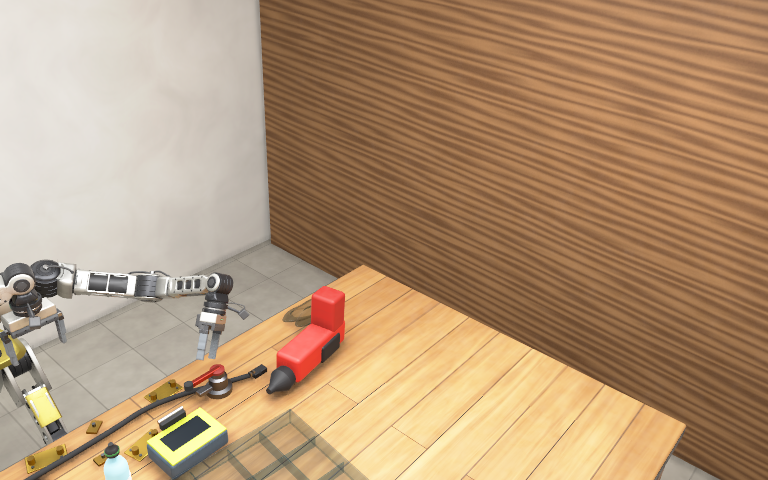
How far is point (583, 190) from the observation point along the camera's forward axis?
104.41 inches

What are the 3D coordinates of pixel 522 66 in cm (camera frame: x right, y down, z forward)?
(55.9, -70.0, 263.1)

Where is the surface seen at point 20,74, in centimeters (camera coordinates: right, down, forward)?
(-153.0, -69.7, 274.5)

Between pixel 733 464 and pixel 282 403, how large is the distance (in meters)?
1.913

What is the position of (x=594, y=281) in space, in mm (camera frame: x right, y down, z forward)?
(894, 176, 2771)

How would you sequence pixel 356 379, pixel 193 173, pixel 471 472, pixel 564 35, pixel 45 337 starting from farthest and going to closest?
1. pixel 193 173
2. pixel 45 337
3. pixel 564 35
4. pixel 356 379
5. pixel 471 472

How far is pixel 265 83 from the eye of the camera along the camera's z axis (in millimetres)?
3702

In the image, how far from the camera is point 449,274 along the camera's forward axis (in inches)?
130.11

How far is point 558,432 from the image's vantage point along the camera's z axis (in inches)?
74.73

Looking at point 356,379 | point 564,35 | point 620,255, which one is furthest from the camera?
point 620,255

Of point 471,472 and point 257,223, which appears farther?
point 257,223

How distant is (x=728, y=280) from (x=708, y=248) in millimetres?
138

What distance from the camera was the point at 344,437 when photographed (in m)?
1.846

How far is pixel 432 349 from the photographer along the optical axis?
2.201m

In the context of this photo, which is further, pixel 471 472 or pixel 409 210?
pixel 409 210

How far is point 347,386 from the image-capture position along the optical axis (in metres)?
2.026

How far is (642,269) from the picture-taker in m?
2.608

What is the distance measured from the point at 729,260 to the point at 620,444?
92.3 cm

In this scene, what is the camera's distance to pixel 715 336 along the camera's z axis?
251.1 cm

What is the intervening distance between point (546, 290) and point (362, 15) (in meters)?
1.538

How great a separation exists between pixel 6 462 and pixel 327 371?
5.026 feet

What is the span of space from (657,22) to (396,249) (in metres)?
1.721

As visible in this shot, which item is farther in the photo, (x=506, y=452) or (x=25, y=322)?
(x=506, y=452)
